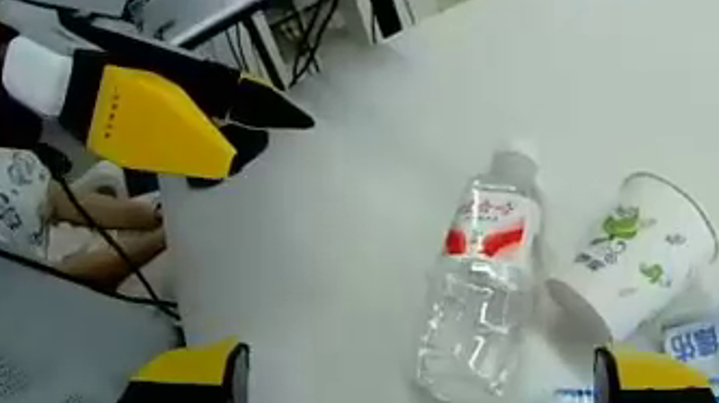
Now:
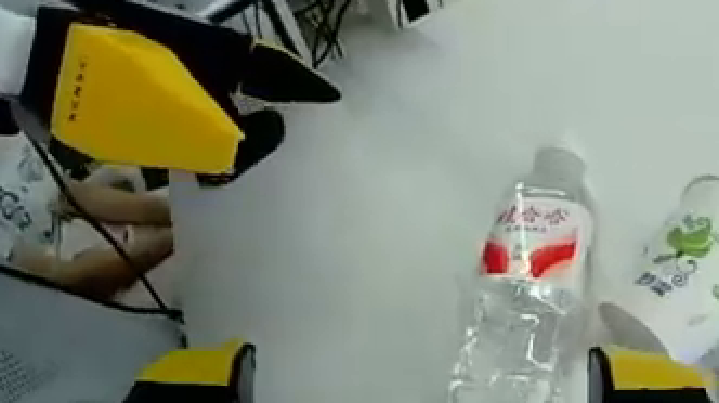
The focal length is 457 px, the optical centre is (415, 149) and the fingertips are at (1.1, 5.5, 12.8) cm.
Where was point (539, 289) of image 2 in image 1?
[496, 269]
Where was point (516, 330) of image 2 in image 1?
[472, 299]
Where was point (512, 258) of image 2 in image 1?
[469, 242]
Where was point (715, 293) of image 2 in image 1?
[643, 270]
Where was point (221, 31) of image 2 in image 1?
[217, 66]
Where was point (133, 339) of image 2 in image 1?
[132, 328]
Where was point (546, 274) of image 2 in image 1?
[498, 254]
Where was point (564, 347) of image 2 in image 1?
[517, 319]
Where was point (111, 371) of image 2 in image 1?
[109, 361]
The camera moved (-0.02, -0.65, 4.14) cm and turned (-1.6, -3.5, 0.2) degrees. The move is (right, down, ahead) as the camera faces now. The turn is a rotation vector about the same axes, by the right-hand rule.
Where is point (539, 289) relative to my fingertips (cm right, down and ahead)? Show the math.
Same point in image 1: (496, 269)
Lens distortion: too large to triangulate
Estimated depth ≈ 18.5 cm
Right of the camera ≈ 5.3 cm
Down from the camera ≈ 6.0 cm
Offset = (right, down, depth) - fingertips = (5.3, 6.0, 18.5) - (1.1, 5.5, 12.8) = (4.2, 0.5, 5.7) cm
Is that point where the fingertips would close? no
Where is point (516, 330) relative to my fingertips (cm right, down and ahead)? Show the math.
Same point in image 1: (472, 299)
Lens distortion: too large to triangulate
Estimated depth ≈ 18.3 cm
Right of the camera ≈ 4.4 cm
Down from the camera ≈ 7.8 cm
Offset = (right, down, depth) - fingertips = (4.4, 7.8, 18.3) - (1.1, 5.5, 12.8) = (3.3, 2.3, 5.5) cm
Is that point where the fingertips would close? no
